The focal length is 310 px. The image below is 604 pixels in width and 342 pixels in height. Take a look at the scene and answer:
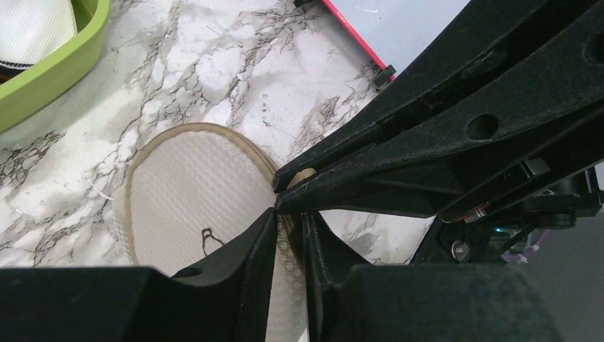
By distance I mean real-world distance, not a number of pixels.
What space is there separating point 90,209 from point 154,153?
0.18 meters

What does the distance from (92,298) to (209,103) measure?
1.121ft

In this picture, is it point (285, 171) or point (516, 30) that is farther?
point (285, 171)

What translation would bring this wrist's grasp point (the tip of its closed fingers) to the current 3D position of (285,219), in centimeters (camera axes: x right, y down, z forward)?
(-0.1, 0.2, -1.1)

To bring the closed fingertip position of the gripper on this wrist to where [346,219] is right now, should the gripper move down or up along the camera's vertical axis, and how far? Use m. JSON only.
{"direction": "down", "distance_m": 0.036}

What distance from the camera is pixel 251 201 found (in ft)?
0.48

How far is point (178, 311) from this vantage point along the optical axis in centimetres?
3.8

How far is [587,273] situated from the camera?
0.49m

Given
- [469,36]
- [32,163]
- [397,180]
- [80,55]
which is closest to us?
[469,36]

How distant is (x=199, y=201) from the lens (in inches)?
6.21

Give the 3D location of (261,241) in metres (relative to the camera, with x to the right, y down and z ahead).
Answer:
(-0.014, 0.022, 0.100)

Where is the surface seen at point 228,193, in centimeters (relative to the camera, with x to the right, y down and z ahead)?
(-3.7, 0.9, 15.1)

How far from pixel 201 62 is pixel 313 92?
0.456ft

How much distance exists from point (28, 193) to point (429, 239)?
0.44 meters

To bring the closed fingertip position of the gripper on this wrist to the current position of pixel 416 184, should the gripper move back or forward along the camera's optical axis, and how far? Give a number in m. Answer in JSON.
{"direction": "back", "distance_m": 0.021}

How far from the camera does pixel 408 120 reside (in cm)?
11.6

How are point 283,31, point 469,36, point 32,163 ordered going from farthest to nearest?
point 283,31 → point 32,163 → point 469,36

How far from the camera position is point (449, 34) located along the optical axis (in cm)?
10.7

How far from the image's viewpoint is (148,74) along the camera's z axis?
0.33m

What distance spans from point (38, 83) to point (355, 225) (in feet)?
1.08

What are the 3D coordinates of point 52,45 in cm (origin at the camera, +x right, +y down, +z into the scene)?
(-22.8, -11.7, 27.6)

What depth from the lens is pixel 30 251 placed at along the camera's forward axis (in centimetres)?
26.3

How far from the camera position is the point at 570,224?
1.051ft

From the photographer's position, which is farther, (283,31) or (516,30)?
(283,31)

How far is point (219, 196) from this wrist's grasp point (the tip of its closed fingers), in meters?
0.04

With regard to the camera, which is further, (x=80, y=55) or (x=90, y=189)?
(x=90, y=189)

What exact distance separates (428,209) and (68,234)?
0.994ft
